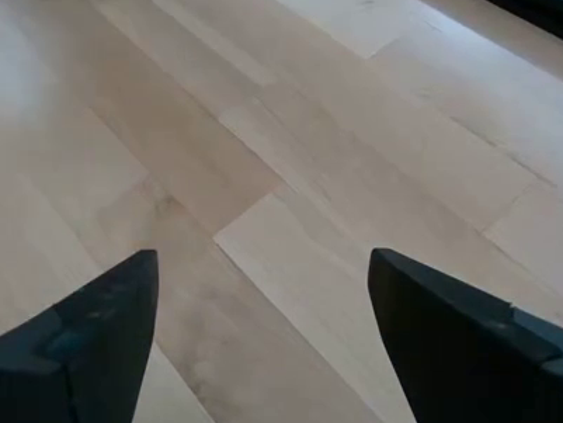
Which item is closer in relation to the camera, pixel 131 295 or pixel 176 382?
pixel 131 295

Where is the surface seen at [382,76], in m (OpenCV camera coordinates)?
(0.058, -0.079, 0.275)

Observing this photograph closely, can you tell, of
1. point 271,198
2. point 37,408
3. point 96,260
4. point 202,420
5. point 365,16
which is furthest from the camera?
point 365,16

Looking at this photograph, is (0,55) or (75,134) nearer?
(75,134)

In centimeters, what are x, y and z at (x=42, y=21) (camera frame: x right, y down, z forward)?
(-15.7, -12.6, 27.9)

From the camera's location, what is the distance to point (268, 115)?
253 millimetres

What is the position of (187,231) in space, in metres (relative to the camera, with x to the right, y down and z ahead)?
(-0.045, 0.009, 0.212)

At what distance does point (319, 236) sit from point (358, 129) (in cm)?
7.0

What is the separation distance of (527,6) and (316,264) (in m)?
0.227

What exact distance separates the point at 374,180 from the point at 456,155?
4.8 cm

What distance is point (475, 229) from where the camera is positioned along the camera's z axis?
227mm

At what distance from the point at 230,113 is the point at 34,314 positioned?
0.469ft

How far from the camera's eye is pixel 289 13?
29.9 centimetres

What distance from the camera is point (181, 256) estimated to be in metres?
0.206

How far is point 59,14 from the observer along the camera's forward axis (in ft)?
0.934

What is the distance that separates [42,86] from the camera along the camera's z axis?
9.88 inches

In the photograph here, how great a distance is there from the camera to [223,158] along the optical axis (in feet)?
0.773

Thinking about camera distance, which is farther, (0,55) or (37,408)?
(0,55)

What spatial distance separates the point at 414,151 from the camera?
24.8 centimetres

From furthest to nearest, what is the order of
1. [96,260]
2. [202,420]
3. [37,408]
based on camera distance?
[96,260]
[202,420]
[37,408]

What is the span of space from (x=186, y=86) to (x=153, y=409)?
173mm

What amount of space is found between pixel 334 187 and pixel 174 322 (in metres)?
0.101

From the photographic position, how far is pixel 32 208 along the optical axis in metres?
0.210
